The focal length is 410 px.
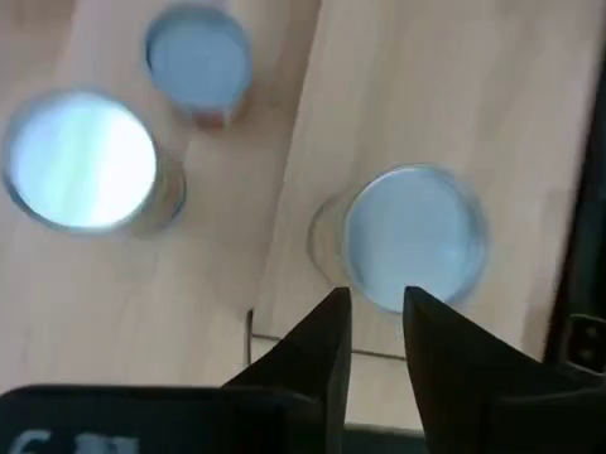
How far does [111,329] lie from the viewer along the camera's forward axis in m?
0.29

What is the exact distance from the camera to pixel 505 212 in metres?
0.29

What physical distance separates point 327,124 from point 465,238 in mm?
131

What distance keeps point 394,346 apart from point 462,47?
0.712 feet

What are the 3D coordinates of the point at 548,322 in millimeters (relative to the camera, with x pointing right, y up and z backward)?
(218, -85, -343)

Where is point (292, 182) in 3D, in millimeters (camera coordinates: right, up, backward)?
(-6, 29, -266)

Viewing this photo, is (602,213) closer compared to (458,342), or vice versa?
(458,342)

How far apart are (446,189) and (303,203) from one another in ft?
0.36

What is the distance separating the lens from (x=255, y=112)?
0.31 meters

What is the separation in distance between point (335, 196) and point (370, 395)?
162 millimetres

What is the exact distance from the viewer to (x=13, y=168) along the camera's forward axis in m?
0.20

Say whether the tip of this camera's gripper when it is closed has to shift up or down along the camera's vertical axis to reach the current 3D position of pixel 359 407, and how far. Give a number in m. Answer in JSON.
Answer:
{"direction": "down", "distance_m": 0.121}

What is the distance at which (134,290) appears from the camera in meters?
0.29

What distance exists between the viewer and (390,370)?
31.7cm

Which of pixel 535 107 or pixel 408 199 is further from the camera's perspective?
pixel 535 107

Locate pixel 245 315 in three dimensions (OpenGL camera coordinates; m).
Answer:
(-0.041, -0.065, -0.302)

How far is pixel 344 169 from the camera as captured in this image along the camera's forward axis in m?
0.27

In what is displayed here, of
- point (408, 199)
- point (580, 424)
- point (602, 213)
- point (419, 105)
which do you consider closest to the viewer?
point (580, 424)

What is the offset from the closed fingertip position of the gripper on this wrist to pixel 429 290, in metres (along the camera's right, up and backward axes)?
(0.036, -0.008, -0.066)

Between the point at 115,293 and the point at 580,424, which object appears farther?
the point at 115,293

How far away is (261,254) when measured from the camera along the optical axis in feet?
1.00

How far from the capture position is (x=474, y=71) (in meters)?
0.28

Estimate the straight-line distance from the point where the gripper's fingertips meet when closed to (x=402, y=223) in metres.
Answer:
0.07

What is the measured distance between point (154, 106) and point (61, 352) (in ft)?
0.58

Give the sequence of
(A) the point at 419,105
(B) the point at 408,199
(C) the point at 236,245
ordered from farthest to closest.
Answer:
1. (C) the point at 236,245
2. (A) the point at 419,105
3. (B) the point at 408,199

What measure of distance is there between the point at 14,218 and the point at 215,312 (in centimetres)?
14.3

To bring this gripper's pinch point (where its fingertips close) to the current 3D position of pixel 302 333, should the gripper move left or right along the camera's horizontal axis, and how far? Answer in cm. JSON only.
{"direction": "left", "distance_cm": 1.9}
